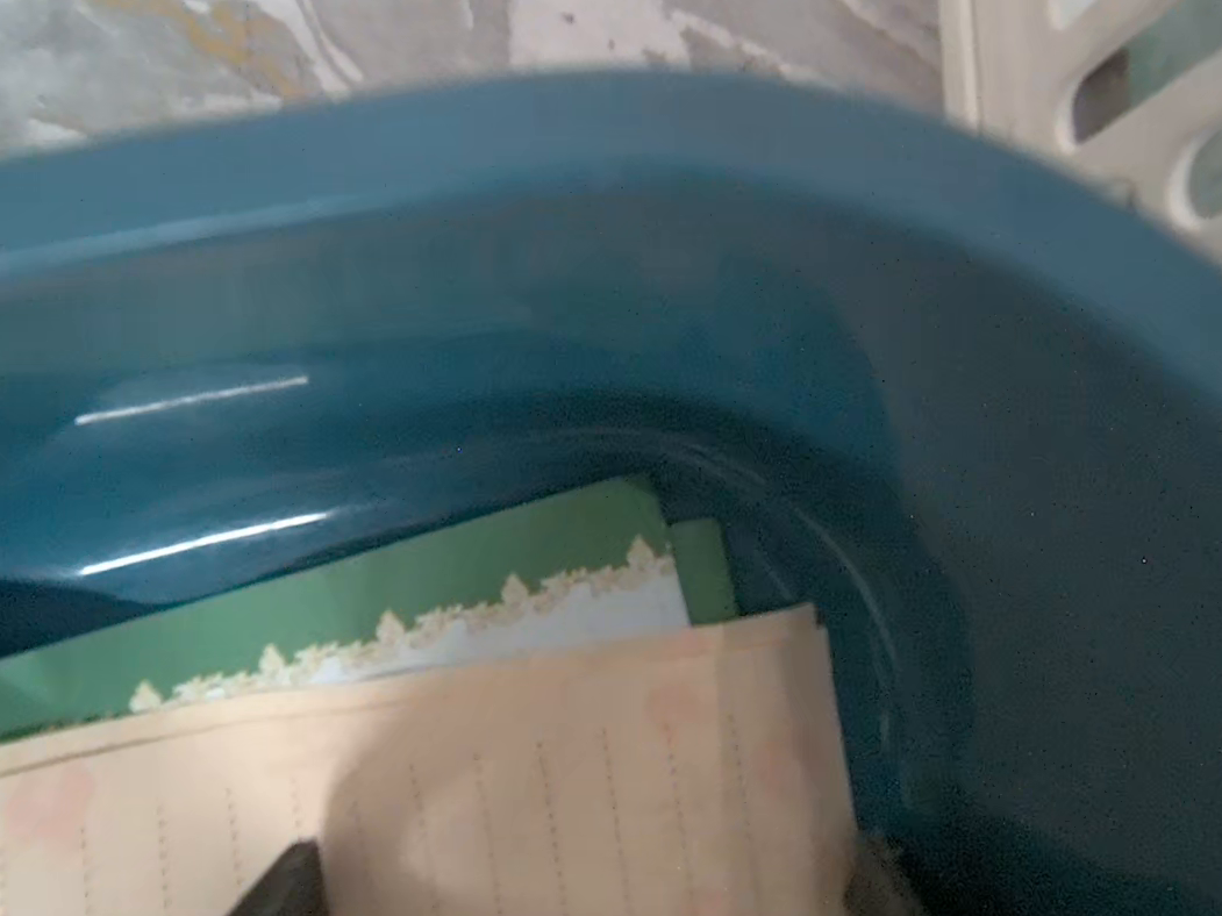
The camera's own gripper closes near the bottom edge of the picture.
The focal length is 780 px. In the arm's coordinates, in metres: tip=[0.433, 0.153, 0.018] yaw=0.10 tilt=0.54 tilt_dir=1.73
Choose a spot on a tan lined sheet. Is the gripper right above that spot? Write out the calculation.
Tan lined sheet: pixel (584, 818)
Where the gripper would land: (602, 888)
Error right in the picture: about -0.002 m
Error up in the picture: about 0.010 m
Picture right, in the arm's axes = (cos(yaw), sin(yaw)) = (cos(0.10), sin(0.10)) = (0.995, 0.100)
Picture up, in the arm's axes = (-sin(yaw), cos(yaw)) = (-0.100, 0.995)
Move = error right * picture right + error up * picture up = -0.002 * (0.995, 0.100) + 0.010 * (-0.100, 0.995) = (-0.003, 0.010) m
Goal = tip + move = (0.433, 0.153) + (-0.003, 0.010) = (0.430, 0.163) m
Distance to move = sqrt((-0.003)^2 + 0.010^2) = 0.010 m
Lined up (within 0.02 m)? 0.010 < 0.02, so yes
